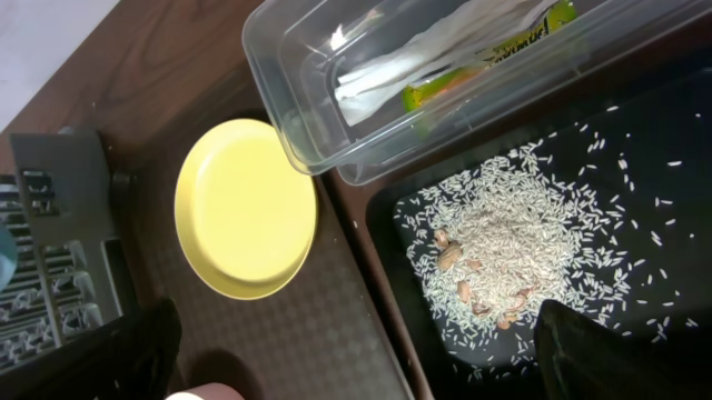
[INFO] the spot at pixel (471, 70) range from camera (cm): 26.2
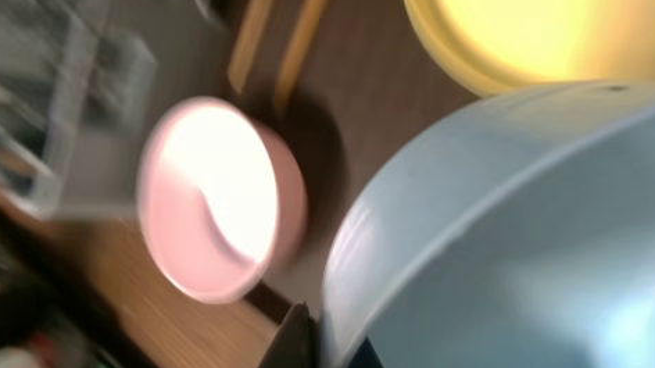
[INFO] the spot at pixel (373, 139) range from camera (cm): 26.3
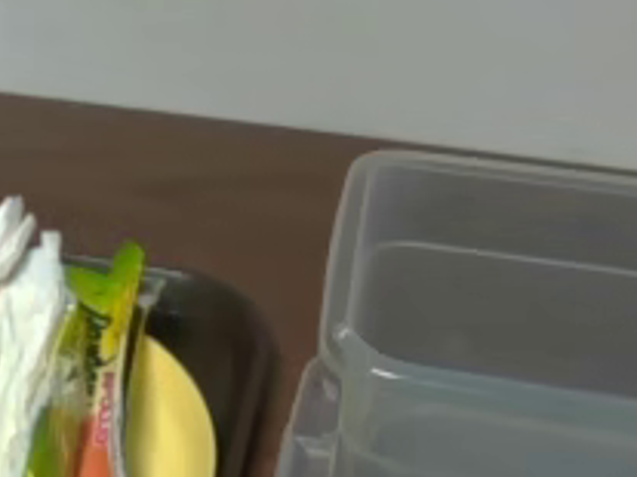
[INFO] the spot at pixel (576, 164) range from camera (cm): 62.1
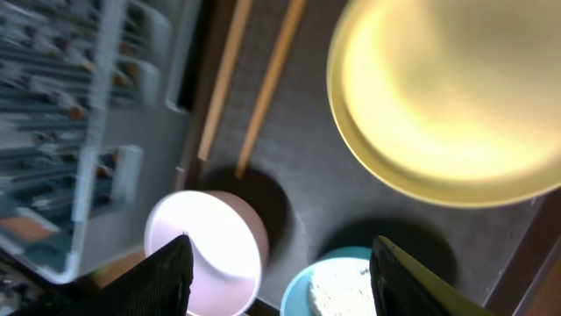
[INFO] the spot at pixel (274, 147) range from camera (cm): 26.1
